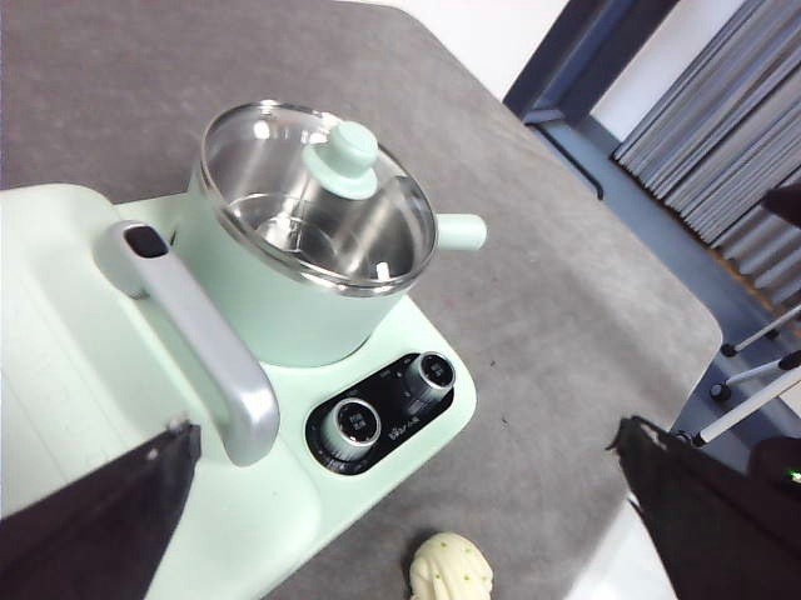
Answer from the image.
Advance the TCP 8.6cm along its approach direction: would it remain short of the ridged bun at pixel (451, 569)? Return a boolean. true
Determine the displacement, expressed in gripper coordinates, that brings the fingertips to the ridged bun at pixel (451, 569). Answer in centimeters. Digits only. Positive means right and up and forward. [+2.6, -22.2, +18.1]
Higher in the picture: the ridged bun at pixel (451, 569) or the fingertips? the fingertips
